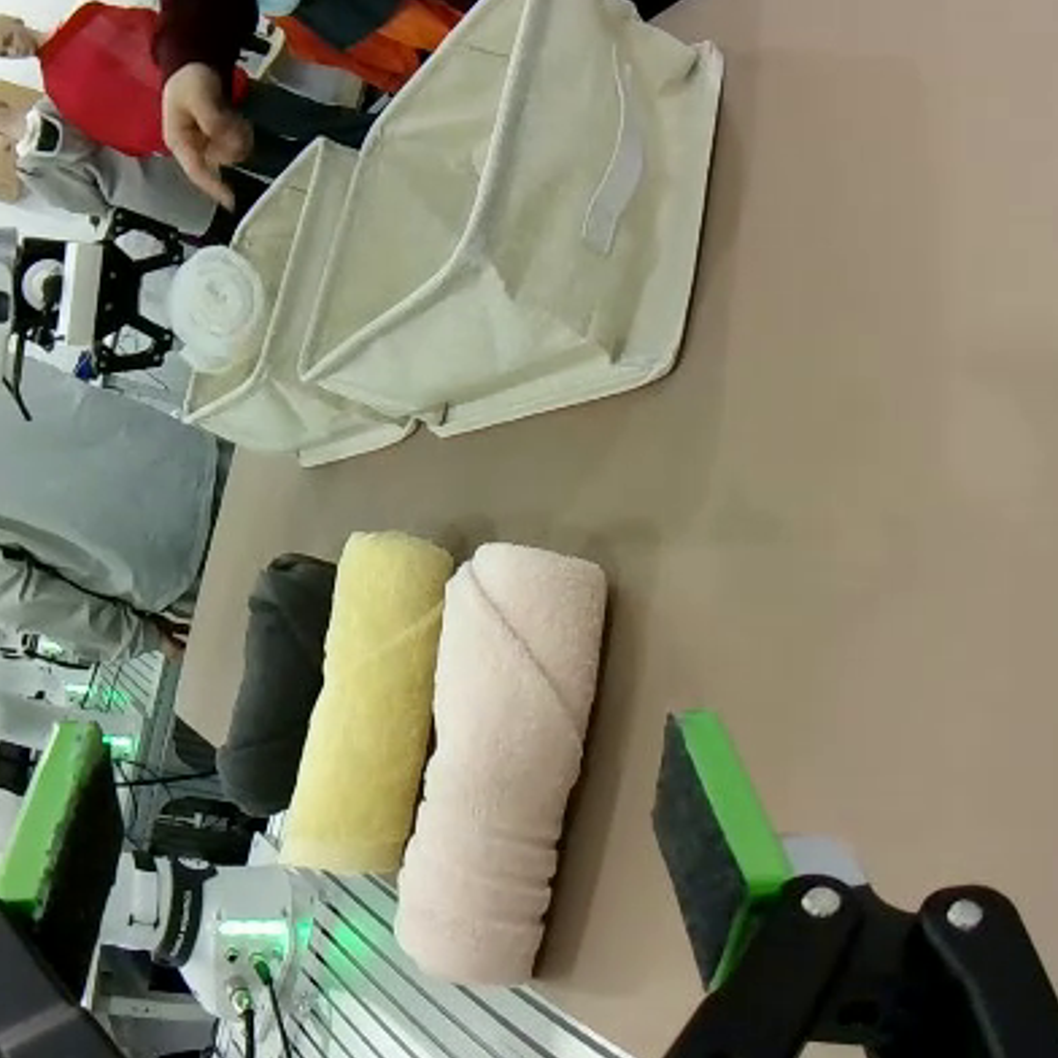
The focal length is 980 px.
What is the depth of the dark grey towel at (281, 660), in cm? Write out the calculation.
True span ≈ 20.8 cm
Edges: (250, 812), (303, 556)
Apparent span = √((303 − 250)² + (812 − 556)²) = 261 px
Depth = focal length × true span ÷ apparent span = 980 × 20.8 ÷ 261 = 78.1 cm
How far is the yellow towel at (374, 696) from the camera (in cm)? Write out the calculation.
True span ≈ 21.1 cm
Edges: (340, 869), (407, 538)
Apparent span = √((407 − 340)² + (869 − 538)²) = 338 px
Depth = focal length × true span ÷ apparent span = 980 × 21.1 ÷ 338 = 61.2 cm
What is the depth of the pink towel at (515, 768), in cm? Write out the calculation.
True span ≈ 7.2 cm
Edges: (432, 755), (576, 779)
Apparent span = √((576 − 432)² + (779 − 755)²) = 146 px
Depth = focal length × true span ÷ apparent span = 980 × 7.2 ÷ 146 = 48.3 cm
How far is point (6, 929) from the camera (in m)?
0.091
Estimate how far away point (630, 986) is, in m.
0.393
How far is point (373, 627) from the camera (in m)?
0.594
